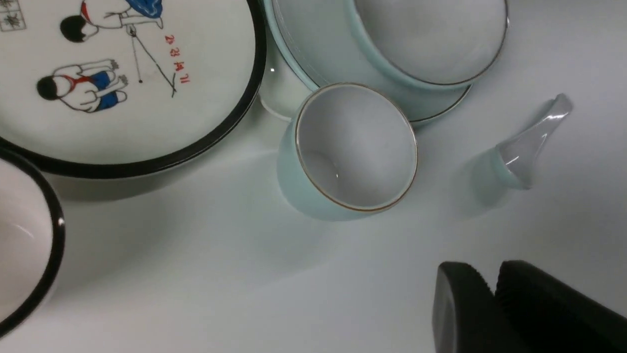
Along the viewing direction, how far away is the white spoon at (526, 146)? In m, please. 0.393 m.
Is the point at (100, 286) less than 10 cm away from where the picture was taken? No.
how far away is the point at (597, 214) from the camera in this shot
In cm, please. 39.9 cm.
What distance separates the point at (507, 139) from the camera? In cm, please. 38.7 cm.
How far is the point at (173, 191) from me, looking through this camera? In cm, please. 27.4 cm.
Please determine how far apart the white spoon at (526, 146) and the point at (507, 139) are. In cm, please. 2.0 cm.
